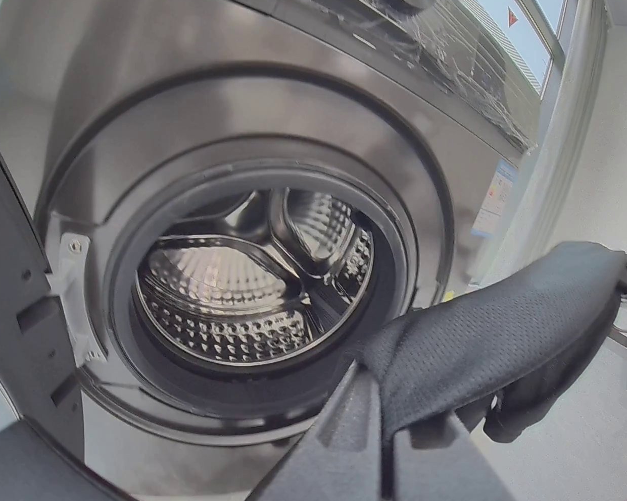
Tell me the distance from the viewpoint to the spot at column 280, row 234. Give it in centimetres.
55.2 cm

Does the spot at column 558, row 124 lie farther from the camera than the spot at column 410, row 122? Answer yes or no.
yes

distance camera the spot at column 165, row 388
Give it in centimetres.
26.8 cm

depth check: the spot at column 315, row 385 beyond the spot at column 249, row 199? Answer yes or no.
no

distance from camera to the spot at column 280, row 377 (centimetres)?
38.3 cm

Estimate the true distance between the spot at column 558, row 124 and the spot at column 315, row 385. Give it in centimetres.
205.4 cm

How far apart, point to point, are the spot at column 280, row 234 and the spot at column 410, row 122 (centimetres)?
38.5 cm

